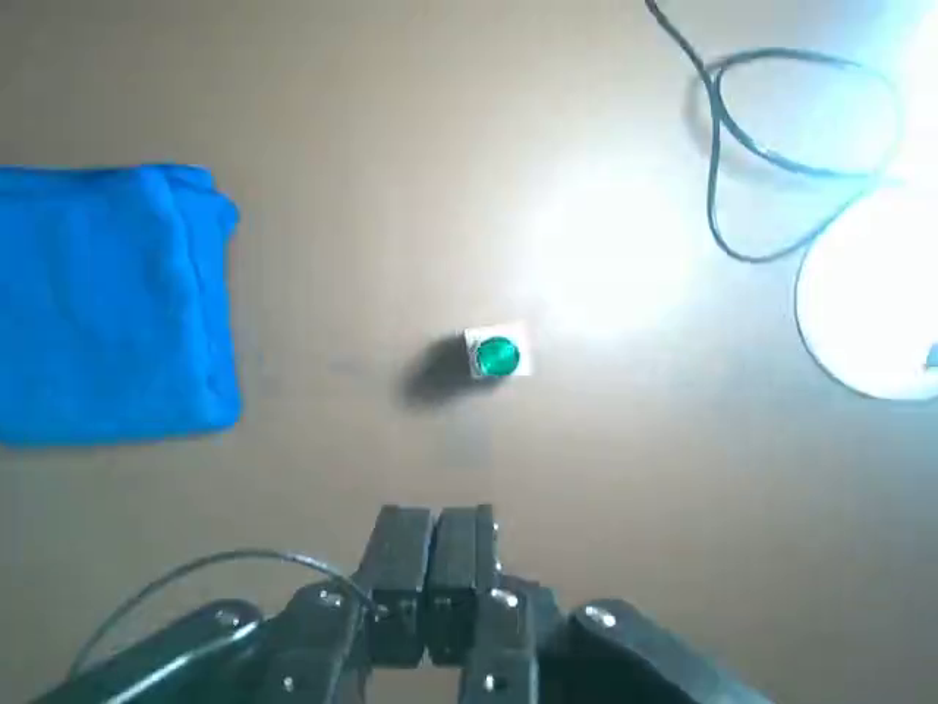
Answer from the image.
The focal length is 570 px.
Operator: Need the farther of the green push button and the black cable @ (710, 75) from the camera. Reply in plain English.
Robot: I'd go with the black cable.
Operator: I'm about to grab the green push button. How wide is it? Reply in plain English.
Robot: About 2.4 centimeters.
